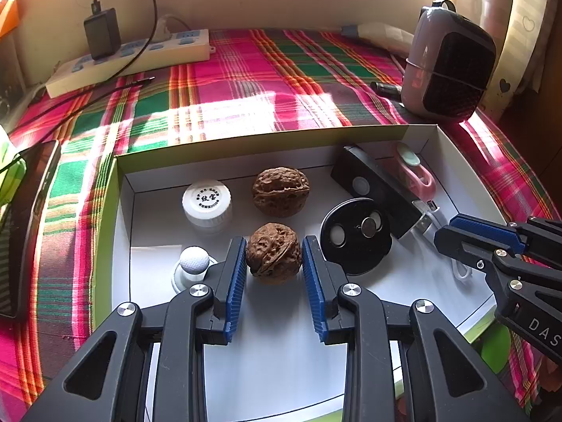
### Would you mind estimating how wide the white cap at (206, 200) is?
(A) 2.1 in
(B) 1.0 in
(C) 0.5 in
(B) 1.0 in

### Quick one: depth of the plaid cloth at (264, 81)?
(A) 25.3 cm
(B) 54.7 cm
(A) 25.3 cm

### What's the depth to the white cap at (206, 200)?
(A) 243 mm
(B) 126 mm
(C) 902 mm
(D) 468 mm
(B) 126 mm

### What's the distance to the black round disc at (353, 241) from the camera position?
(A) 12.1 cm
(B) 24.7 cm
(A) 12.1 cm

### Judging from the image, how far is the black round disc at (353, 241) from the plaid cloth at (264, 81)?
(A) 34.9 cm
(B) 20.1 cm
(B) 20.1 cm

